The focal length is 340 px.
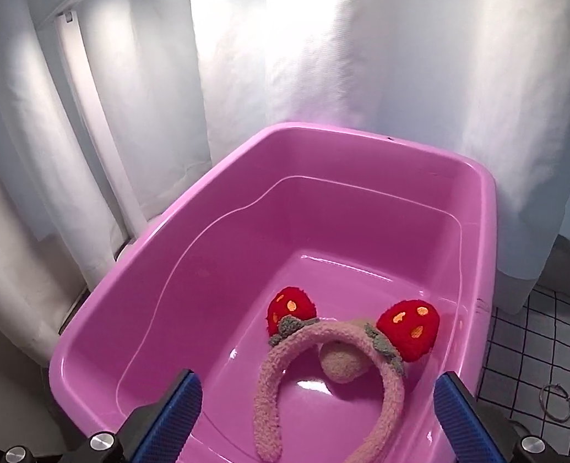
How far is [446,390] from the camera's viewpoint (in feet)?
0.295

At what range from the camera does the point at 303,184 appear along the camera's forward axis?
414 millimetres

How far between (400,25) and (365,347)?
342mm

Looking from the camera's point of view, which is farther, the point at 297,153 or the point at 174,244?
the point at 297,153

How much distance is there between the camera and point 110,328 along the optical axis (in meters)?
0.228

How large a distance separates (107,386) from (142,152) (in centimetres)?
35.0

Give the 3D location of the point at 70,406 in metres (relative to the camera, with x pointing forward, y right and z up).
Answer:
(0.156, -0.136, -0.098)

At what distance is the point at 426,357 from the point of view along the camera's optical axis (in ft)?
0.896

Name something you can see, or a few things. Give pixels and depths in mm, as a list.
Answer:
- pink tub [109, 355]: 227 mm
- plush headband [267, 397]: 306 mm

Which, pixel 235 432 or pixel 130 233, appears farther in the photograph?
pixel 130 233

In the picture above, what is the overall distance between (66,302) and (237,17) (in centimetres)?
48.2

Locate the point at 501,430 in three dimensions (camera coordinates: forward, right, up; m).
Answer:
(0.063, 0.056, -0.050)

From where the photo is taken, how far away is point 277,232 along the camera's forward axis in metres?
0.430

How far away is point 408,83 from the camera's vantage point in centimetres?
35.3

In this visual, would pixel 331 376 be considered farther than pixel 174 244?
Yes

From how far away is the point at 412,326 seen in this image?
10.92 inches

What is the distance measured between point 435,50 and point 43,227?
1.780ft

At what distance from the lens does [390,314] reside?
0.296 m
